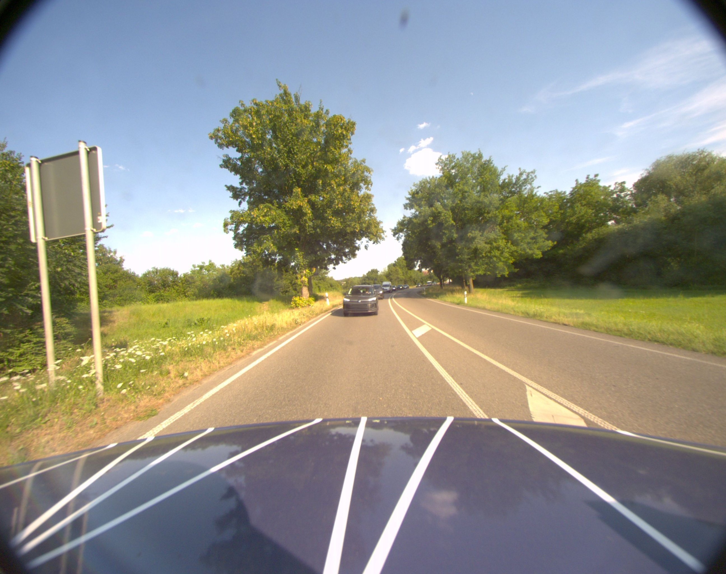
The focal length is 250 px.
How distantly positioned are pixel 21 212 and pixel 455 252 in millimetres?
30778

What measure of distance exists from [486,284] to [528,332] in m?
56.6

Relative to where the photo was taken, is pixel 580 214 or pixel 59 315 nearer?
pixel 59 315

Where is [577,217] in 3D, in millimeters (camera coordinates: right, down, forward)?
(34372, -11675, 41047)

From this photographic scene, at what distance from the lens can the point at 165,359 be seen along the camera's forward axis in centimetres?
521

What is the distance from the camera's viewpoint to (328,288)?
164 feet

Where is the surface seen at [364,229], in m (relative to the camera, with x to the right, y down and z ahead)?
(-0.02, -3.88, 16.46)

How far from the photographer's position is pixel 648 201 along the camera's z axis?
3425 cm

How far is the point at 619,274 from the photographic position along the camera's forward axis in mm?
31261

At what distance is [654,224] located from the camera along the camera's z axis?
1065 inches

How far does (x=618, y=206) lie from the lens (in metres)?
41.8

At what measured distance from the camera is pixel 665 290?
915 inches

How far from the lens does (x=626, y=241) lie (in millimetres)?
29927

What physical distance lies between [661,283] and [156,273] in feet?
170

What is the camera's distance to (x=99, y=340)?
9360mm

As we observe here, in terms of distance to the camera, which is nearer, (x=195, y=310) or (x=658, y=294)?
(x=195, y=310)

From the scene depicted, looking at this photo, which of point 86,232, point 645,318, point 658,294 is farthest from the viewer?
point 658,294

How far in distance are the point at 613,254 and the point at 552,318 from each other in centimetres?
3306

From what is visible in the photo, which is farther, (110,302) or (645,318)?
(110,302)

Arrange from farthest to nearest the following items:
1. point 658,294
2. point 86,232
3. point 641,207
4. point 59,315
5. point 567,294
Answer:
point 641,207 > point 567,294 > point 658,294 > point 59,315 > point 86,232

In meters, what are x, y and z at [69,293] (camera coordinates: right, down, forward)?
(-7.89, 0.09, 6.82)

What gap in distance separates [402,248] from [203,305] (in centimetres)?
4236

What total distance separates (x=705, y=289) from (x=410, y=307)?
27689mm
